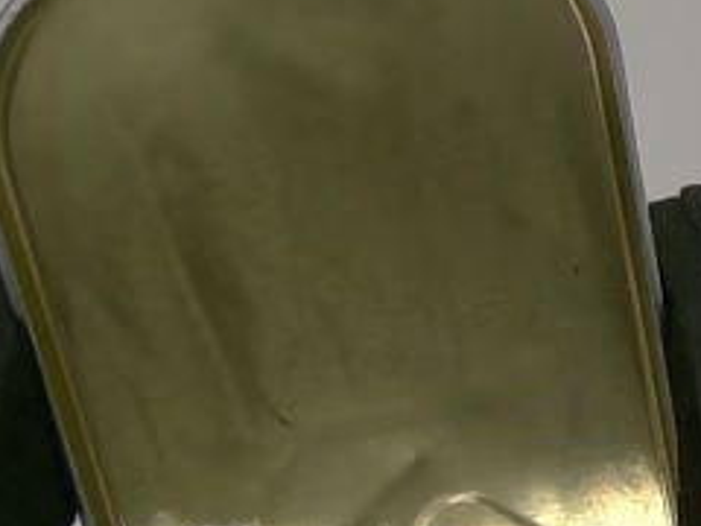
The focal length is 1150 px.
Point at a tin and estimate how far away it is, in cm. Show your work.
Location: (316, 200)
Edges: (63, 437), (659, 336)
Size in the image = sqrt((659 - 63)^2 + (437 - 336)^2) = 604 px
Actual size ≈ 5.1 cm
Distance from the camera = focal length * actual size / size in the image = 1150 * 5.1 / 604 = 9.7 cm
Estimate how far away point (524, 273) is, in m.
0.10
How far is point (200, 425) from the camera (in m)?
0.10
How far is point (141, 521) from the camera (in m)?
0.10
